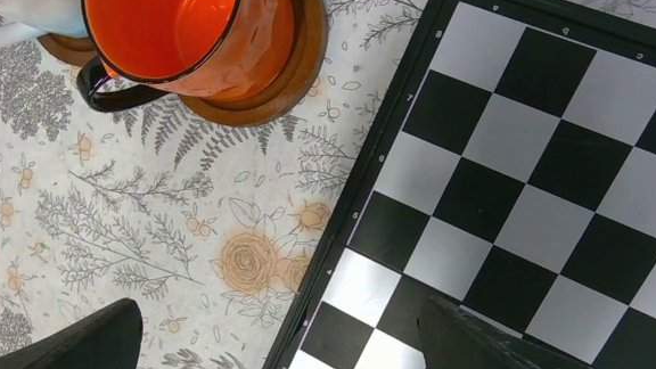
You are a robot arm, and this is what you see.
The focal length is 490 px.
the chessboard at (582, 197) forward offset from the jaw tips along the approach axis	9.6 cm.
the chessboard at (582, 197) horizontal side vs hand	Right.
